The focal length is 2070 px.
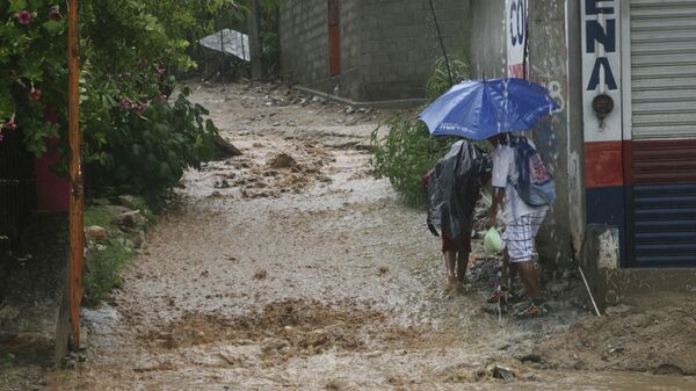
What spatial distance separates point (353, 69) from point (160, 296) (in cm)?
2373

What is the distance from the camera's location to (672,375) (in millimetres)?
12711

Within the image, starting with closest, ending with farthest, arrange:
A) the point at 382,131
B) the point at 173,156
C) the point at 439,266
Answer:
1. the point at 439,266
2. the point at 173,156
3. the point at 382,131

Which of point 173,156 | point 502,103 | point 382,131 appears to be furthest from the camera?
point 382,131

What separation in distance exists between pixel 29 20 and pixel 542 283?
5.70 meters

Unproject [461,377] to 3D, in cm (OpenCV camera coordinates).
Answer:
(70, 112, 1276)

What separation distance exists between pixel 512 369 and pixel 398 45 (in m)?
24.9

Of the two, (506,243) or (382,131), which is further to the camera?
(382,131)

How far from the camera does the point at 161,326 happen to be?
49.3 ft

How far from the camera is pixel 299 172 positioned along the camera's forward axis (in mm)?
27109

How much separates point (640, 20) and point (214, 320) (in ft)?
12.5

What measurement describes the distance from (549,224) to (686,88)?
1.72m

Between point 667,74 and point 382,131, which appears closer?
point 667,74

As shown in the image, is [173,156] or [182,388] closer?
[182,388]

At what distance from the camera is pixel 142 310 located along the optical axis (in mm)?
15672

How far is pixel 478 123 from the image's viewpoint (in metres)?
14.5

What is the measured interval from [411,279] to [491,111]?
292 centimetres

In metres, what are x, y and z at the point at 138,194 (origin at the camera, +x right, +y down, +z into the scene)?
(-2.18, -0.01, 21.56)

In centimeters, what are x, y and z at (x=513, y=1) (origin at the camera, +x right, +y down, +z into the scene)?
(138, -162, 1725)

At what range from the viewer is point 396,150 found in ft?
74.2

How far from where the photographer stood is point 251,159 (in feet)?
96.7

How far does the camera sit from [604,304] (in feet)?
47.3

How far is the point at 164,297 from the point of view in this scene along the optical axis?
53.6ft
